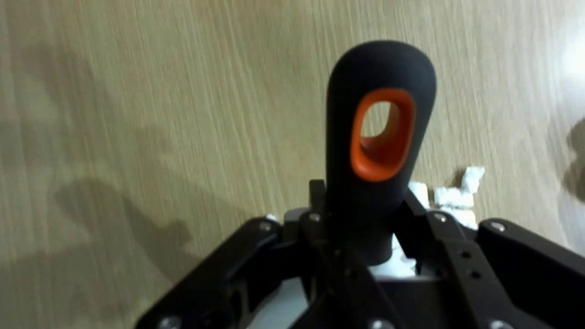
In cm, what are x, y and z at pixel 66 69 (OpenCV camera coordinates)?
(-20.2, -8.5, 29.6)

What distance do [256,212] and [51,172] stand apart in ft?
0.613

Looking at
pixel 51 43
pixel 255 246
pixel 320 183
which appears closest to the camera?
pixel 255 246

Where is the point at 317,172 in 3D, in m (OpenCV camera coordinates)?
(0.020, 0.006, 0.300)

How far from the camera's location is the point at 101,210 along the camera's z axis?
0.302m

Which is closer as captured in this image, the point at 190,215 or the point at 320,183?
the point at 320,183

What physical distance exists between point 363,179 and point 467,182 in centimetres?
21.1

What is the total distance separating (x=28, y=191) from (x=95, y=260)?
0.284ft

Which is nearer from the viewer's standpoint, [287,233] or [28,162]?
[287,233]

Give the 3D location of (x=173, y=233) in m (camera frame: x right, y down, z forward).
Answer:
(-0.110, 0.061, 0.303)

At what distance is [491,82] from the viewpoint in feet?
0.970

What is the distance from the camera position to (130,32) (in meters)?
0.294

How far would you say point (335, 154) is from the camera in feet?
0.396

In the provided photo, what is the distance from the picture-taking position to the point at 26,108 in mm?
298

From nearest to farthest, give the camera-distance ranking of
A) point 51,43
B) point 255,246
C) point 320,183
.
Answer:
point 255,246 < point 320,183 < point 51,43

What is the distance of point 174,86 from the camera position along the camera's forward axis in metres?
0.297

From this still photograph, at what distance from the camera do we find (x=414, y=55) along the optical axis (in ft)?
0.325

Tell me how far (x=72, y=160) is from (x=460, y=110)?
34.8 cm

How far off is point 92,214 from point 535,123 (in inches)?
15.91

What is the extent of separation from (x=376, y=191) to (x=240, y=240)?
0.176 ft

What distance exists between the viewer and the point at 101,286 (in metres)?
0.303

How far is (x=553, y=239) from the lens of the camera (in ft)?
0.989

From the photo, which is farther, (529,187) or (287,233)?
(529,187)
